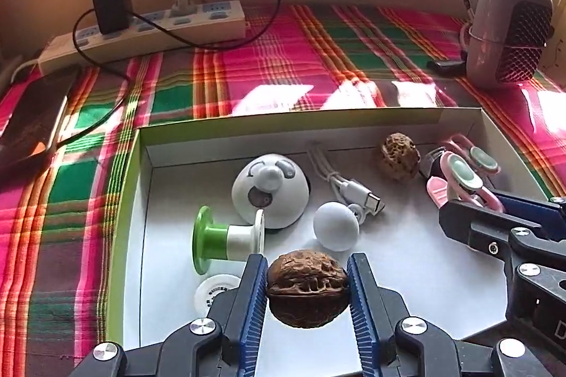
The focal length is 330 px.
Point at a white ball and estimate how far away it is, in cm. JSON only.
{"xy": [336, 227], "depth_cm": 16.0}
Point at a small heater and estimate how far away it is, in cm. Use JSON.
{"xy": [505, 35], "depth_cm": 25.2}
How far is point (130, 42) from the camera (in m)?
0.295
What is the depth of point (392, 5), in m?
0.464
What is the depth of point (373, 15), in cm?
42.8
